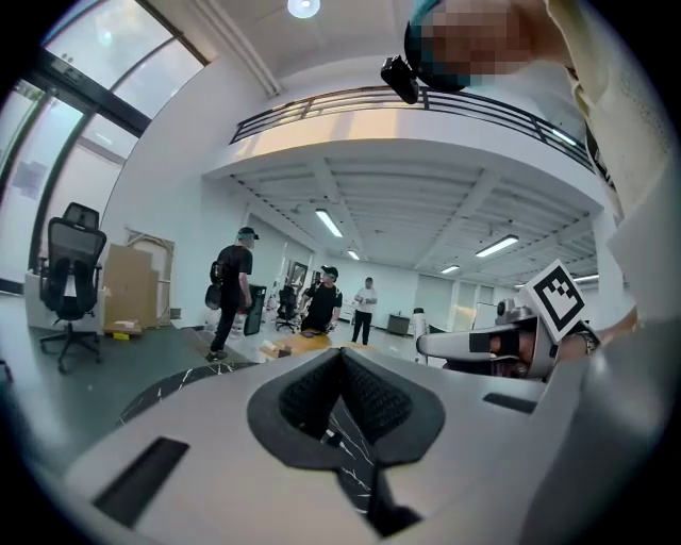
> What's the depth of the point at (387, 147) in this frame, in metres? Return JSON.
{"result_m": 1.233}
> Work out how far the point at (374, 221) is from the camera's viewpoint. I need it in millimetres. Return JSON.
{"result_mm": 3488}
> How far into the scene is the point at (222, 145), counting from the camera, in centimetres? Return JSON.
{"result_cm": 211.1}
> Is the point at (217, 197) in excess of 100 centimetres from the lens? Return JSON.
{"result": true}
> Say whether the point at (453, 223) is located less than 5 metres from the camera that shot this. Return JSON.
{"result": true}
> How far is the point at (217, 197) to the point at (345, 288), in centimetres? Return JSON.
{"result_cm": 442.4}
